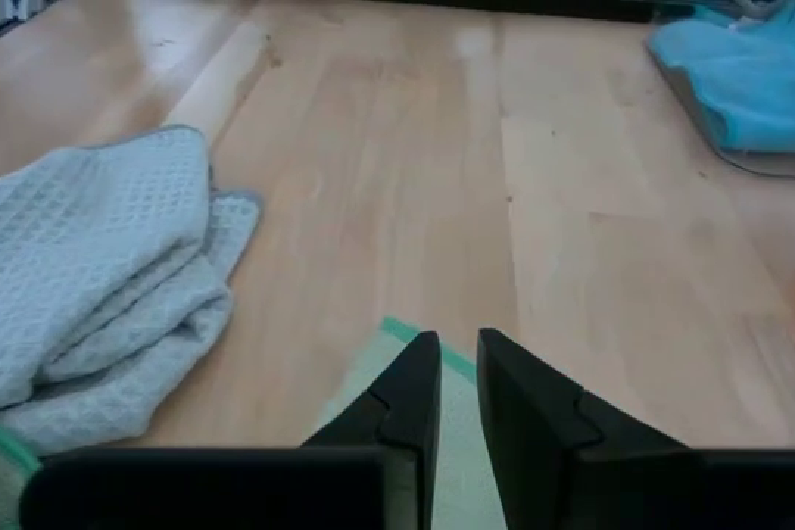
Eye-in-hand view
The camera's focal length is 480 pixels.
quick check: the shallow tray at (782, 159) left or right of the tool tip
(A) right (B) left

(A)

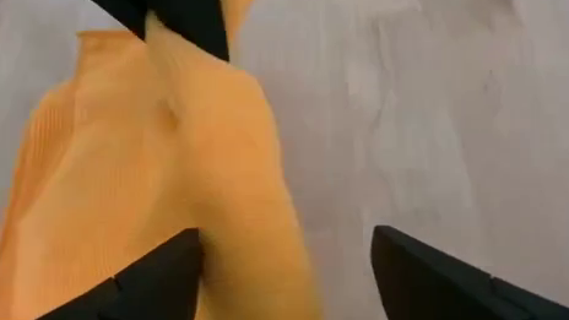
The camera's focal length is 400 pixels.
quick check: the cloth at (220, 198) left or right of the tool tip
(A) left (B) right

(A)

